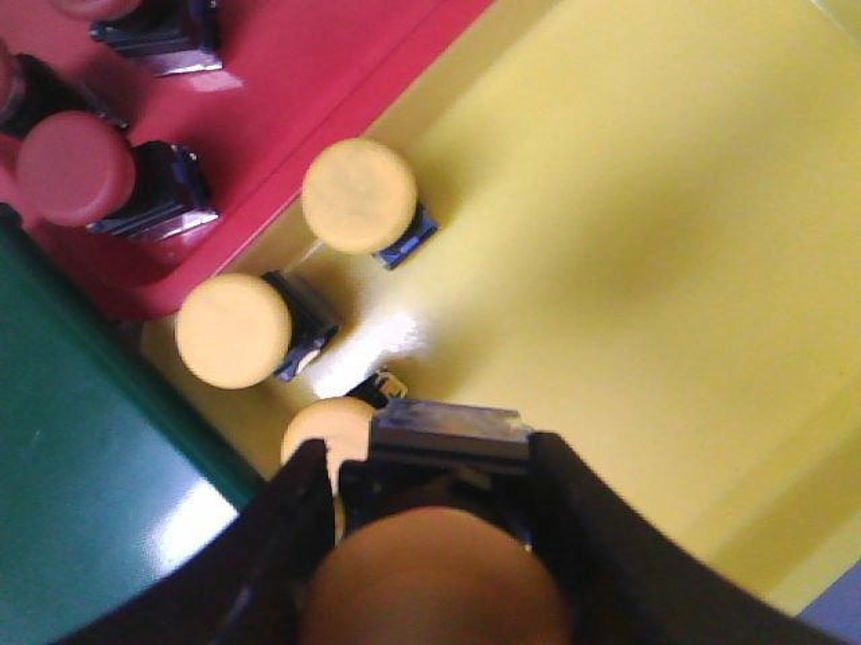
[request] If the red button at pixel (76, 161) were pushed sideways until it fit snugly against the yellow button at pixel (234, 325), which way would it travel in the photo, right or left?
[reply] right
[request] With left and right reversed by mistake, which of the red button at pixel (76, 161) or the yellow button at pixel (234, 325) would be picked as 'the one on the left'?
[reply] the yellow button
